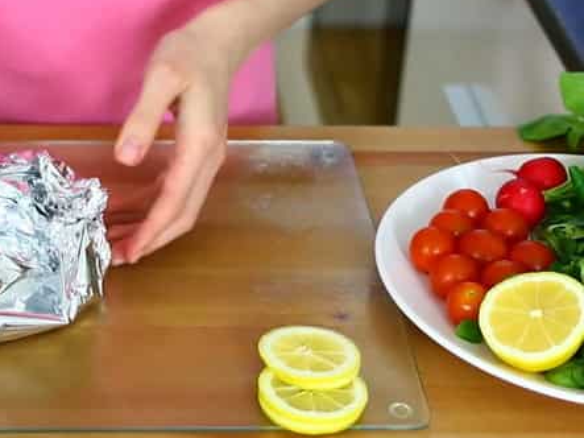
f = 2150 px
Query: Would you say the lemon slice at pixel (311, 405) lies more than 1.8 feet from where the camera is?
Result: yes
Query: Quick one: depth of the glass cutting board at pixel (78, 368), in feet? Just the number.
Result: 4.1
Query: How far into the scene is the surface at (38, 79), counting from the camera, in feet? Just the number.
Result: 5.1
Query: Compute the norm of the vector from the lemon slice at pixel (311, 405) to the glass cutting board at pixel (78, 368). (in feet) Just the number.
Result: 0.5
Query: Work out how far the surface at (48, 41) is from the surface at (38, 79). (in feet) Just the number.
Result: 0.1
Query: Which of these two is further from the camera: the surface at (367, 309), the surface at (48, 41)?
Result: surface at (48, 41)
